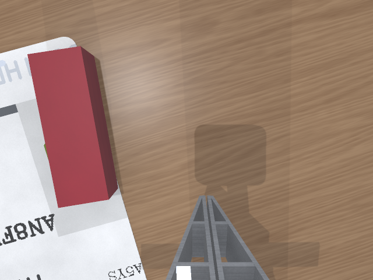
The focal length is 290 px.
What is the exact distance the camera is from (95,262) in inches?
9.34

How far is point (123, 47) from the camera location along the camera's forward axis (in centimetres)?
22.5

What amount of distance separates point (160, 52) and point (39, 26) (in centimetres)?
9.4

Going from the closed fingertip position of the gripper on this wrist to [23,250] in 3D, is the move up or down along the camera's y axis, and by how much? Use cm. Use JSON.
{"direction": "down", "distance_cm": 5.3}

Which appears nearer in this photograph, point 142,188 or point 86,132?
point 86,132

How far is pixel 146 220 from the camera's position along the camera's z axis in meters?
0.237

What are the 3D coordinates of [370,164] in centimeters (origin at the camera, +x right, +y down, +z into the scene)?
(15.2, 2.0, 24.0)

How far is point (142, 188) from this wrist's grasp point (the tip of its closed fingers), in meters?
0.088

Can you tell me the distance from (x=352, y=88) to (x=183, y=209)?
16.8 cm

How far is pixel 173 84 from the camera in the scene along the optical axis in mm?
229

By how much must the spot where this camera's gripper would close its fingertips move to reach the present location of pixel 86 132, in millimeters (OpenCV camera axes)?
(-78, -42, 37)

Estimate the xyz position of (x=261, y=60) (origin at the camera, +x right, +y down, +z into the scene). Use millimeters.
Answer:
(59, -63, 230)

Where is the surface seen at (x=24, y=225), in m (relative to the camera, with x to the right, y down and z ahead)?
(-0.130, 0.069, 0.233)

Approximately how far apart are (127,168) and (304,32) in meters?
0.177

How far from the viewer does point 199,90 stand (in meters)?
0.230

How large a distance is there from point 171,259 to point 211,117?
0.121 m

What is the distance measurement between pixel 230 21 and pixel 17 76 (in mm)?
171

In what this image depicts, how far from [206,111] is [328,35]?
114 millimetres

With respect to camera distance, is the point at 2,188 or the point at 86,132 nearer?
the point at 86,132

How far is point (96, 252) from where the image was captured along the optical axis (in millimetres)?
237

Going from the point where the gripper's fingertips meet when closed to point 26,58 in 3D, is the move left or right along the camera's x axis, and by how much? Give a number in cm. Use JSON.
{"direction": "left", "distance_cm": 13.4}

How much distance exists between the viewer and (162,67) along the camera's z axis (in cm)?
22.8

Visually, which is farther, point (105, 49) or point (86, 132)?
point (105, 49)

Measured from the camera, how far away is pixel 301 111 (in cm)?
23.4

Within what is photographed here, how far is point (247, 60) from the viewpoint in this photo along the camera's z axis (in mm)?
229
